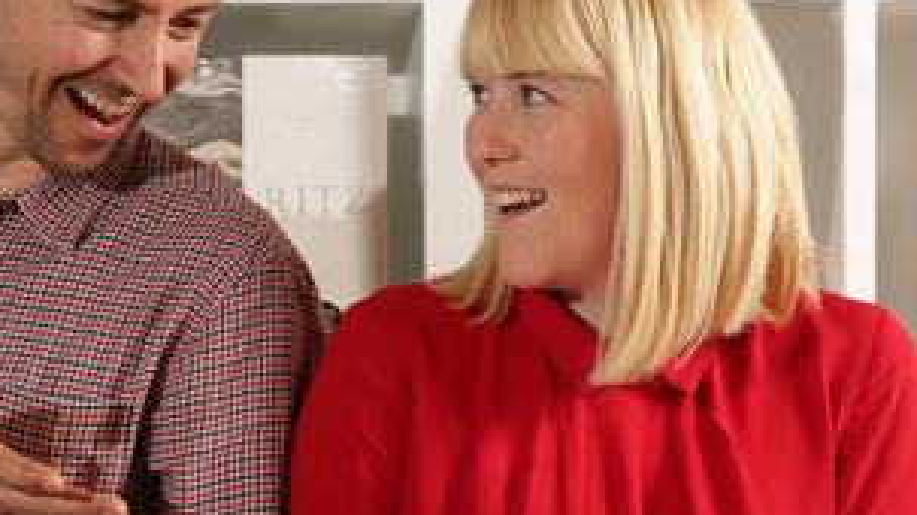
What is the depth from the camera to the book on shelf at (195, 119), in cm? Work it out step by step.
Opposite edges: (237, 56), (237, 182)
Actual size parallel to the image plane ≈ 13.0 cm
Apparent size = 182 − 56 = 126 px
Focal length ≈ 2150 px
Depth = focal length × actual size ÷ apparent size = 2150 × 13.0 ÷ 126 = 221.8 cm
